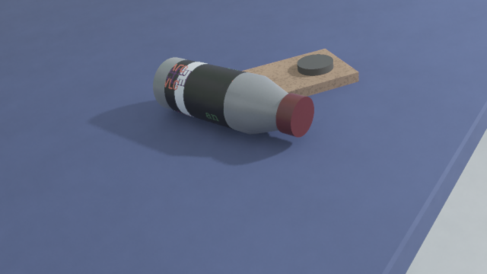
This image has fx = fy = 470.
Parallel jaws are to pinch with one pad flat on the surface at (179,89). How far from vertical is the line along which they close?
63°.
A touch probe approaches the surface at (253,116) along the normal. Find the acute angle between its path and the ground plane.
9°.
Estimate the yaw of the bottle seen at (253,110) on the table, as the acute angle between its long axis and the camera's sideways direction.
40°.
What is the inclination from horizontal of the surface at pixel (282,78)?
0°.
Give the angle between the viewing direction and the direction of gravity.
58°.
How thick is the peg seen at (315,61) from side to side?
3cm.
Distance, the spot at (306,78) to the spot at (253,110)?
10cm.
